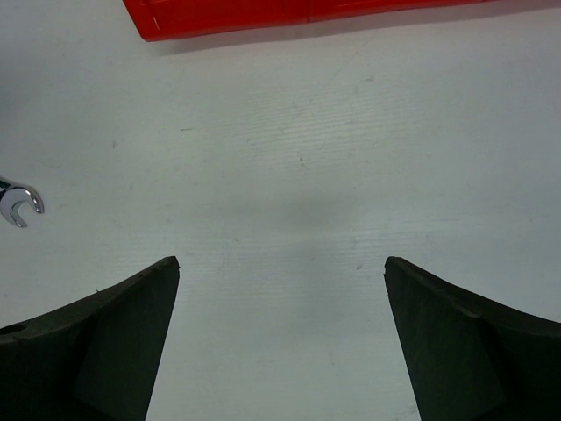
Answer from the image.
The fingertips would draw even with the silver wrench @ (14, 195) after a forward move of 126 millimetres.
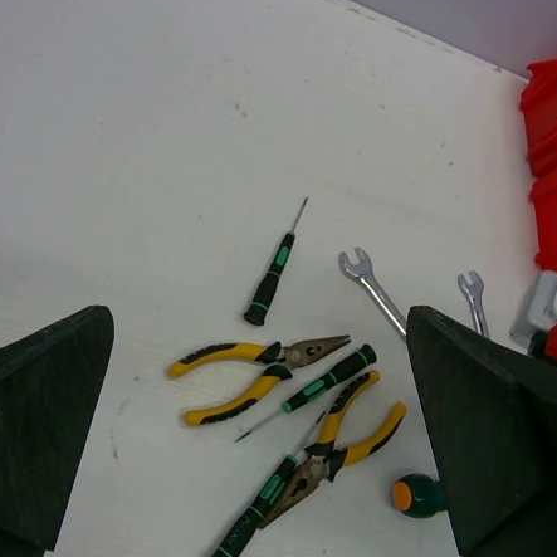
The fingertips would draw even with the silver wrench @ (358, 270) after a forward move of 216 millimetres.
